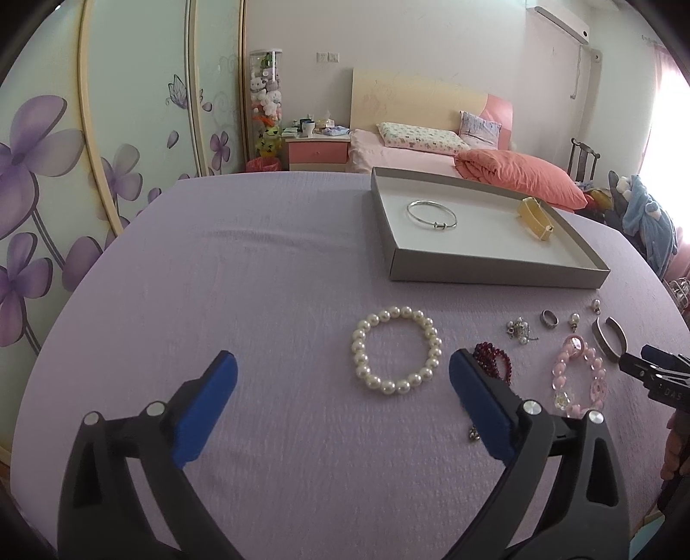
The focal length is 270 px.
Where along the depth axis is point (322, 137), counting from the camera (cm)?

~171.9 centimeters

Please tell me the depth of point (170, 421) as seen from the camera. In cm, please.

~6.0 centimeters

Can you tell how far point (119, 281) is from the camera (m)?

~0.215 meters

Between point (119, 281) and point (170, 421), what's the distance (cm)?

~25.4 centimeters

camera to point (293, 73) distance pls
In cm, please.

~159.7 centimeters

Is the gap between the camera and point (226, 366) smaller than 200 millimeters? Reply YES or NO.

YES

